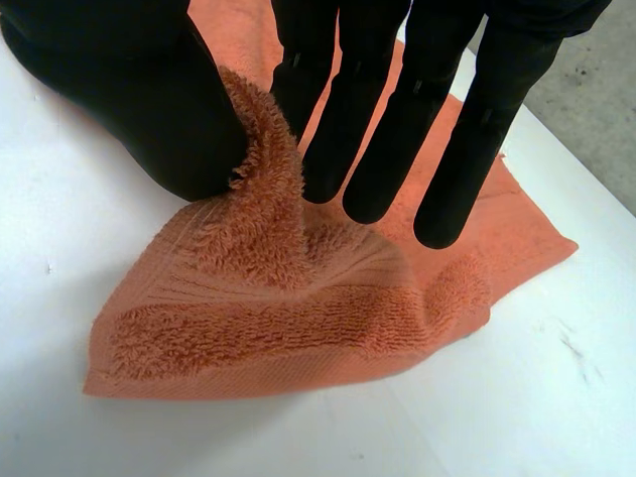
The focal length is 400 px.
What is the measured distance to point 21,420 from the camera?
115 mm

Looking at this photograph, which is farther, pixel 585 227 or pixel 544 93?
pixel 544 93

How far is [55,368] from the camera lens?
0.412 ft

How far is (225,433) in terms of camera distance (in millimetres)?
138

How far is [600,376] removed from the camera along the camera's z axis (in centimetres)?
26.9

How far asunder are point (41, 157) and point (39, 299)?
0.206ft

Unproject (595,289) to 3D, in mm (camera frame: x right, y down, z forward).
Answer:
(238, 44, 340)

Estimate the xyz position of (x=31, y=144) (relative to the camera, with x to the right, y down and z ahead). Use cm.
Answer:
(-11.8, -3.9, 16.1)

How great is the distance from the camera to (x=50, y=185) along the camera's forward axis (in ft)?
0.513

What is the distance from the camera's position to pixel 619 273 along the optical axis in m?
0.389

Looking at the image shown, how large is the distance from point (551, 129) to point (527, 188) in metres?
0.239

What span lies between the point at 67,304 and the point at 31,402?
0.033 metres

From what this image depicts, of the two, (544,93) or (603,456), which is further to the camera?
(544,93)

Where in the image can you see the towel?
(287,319)

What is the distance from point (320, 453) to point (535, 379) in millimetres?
153

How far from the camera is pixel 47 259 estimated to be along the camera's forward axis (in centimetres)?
14.2

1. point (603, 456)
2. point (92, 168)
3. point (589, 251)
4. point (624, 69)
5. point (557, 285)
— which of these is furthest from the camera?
point (624, 69)

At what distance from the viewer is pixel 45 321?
13.1 centimetres
